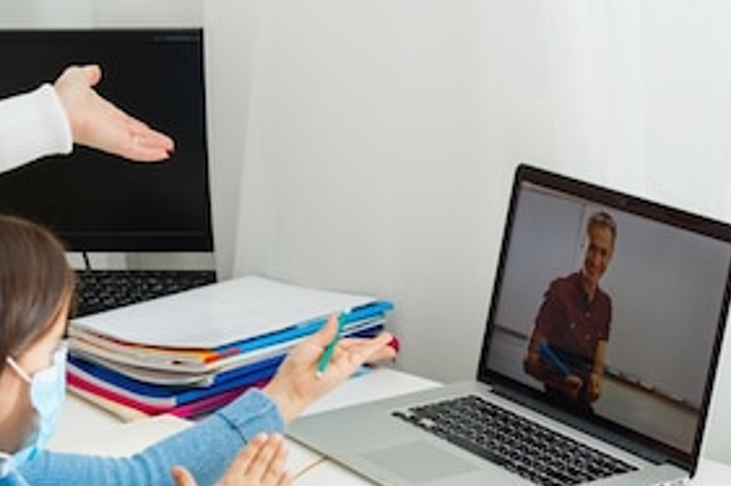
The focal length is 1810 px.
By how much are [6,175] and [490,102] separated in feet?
2.23

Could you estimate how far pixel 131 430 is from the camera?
1.79 metres

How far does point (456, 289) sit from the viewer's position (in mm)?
2001

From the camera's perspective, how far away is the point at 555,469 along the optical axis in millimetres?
1653

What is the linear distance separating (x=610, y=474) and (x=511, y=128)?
0.42 m

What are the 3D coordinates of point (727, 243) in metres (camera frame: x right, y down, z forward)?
(0.31, 0.00, 1.59)

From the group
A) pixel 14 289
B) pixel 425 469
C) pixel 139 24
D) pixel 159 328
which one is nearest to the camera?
pixel 14 289

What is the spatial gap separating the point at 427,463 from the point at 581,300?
218 millimetres

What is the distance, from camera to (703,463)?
170 cm

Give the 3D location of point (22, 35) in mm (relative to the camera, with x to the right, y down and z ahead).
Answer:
(-424, -257, 2214)

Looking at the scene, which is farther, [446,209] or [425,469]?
[446,209]

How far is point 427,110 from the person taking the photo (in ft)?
6.47

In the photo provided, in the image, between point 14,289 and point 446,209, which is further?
point 446,209

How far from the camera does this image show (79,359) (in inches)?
78.8

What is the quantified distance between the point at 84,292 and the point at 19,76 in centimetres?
28

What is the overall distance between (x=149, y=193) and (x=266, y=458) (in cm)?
76

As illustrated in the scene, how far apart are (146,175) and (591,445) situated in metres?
0.77

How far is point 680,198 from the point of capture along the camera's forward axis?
70.0 inches

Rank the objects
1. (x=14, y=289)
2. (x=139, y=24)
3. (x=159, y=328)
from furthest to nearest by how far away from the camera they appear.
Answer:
(x=139, y=24)
(x=159, y=328)
(x=14, y=289)

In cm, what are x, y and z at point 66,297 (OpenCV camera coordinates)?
(-23, 4, 141)

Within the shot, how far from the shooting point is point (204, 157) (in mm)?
2213

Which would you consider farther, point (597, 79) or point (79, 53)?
point (79, 53)

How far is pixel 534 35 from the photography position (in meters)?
1.83
